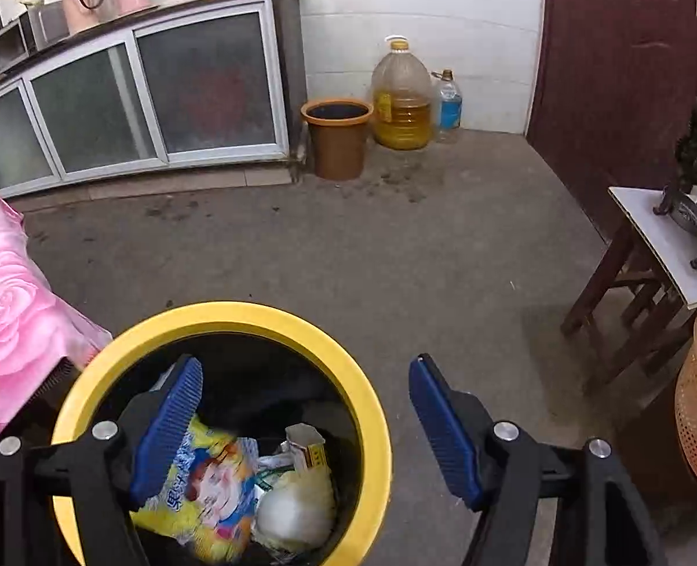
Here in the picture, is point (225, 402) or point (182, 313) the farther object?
point (225, 402)

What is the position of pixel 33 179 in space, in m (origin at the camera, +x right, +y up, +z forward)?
(-1.553, 0.503, 1.195)

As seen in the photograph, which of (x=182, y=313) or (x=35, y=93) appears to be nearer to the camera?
(x=182, y=313)

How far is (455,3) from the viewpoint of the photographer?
1198mm

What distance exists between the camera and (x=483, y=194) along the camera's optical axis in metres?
1.28

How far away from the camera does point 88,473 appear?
5.1 cm

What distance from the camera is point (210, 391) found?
0.34 meters

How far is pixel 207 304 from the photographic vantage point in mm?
299

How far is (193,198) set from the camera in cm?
127.4

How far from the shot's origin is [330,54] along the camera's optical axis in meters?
1.40

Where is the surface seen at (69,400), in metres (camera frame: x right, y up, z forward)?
(-0.235, -0.107, 0.225)

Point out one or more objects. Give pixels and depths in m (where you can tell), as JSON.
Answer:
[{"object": "brown door", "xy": [631, 40]}, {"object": "yellow-rimmed black trash bin", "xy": [214, 316], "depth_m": 0.295}, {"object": "small carton", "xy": [310, 449], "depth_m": 0.352}, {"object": "yellow snack bag", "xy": [205, 492]}, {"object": "white wad", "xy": [295, 515], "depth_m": 0.322}, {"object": "wooden stool", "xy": [654, 272]}]

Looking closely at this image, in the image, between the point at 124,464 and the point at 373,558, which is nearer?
the point at 124,464

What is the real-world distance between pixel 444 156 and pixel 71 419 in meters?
1.58

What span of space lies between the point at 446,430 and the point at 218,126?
4.249ft

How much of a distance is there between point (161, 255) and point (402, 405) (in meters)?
0.88

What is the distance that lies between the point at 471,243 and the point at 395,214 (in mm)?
273

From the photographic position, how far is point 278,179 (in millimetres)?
1297
